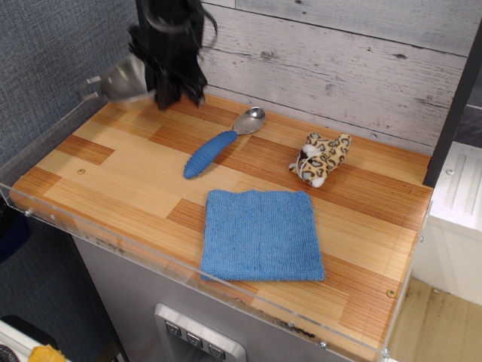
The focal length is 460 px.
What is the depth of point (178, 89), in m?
0.458
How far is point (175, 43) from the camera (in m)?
0.417
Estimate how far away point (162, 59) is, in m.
0.433
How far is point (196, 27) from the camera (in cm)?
42.6
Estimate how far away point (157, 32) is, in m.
0.413
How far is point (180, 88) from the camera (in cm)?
45.4
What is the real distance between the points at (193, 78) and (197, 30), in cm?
4.4
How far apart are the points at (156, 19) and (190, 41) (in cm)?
4.4
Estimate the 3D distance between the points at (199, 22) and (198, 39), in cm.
2.1
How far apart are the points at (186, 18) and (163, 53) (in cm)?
4.0
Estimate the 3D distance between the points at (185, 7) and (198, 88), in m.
0.076
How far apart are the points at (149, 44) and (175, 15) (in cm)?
6.8
